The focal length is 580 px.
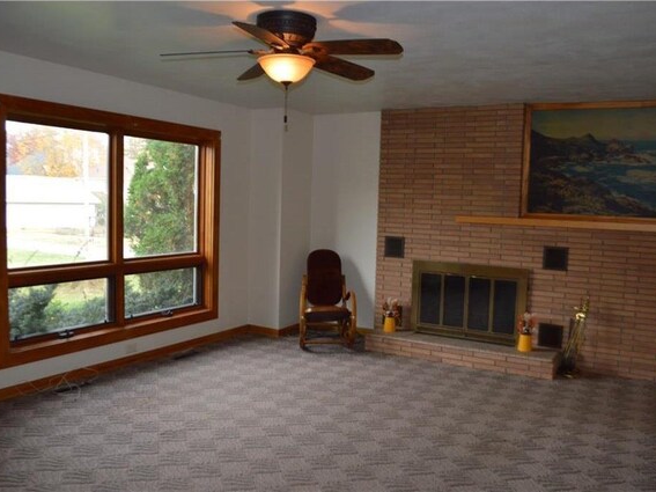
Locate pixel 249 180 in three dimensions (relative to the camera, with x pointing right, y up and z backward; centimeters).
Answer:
(-91, 76, -673)

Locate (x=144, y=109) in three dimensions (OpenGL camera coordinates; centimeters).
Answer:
(-167, 124, -531)

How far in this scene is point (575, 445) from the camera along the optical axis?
3.82m

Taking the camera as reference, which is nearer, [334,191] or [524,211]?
[524,211]

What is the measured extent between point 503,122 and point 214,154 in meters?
2.99

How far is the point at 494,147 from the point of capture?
5.85 metres

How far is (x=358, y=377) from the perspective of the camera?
16.9ft

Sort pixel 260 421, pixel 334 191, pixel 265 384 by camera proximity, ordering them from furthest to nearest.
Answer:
1. pixel 334 191
2. pixel 265 384
3. pixel 260 421

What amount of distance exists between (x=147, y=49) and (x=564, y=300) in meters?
4.31

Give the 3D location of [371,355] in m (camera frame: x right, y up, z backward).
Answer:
(0.45, -1.12, -5.88)

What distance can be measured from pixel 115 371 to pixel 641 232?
4.90 m

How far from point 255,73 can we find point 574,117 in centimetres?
350

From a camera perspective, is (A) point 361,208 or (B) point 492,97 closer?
(B) point 492,97

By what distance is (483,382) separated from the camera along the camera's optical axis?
5.10 meters

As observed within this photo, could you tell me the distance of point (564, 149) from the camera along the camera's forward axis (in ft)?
18.5

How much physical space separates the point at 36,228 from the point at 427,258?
3751mm

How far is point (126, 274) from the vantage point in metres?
5.38

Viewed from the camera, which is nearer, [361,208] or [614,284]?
[614,284]

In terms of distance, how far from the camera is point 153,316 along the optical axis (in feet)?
18.7

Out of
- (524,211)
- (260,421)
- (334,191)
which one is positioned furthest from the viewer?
(334,191)

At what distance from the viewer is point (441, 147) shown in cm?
613

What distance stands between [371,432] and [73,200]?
308 cm

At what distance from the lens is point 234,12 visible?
3.12 meters
